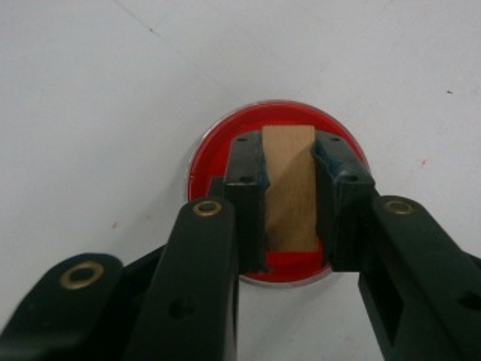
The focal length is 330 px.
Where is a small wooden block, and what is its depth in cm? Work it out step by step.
Pixel: (287, 140)
Opposite edges: (288, 126), (290, 250)
Size in pixels = sqrt((290 - 288)^2 + (250 - 126)^2) = 124 px
Real size: about 3.9 cm
Depth = focal length * real size / size in pixels = 330 * 3.9 / 124 = 10.4 cm
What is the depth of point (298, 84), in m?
0.160
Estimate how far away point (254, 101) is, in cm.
15.8
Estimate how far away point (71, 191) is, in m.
0.150
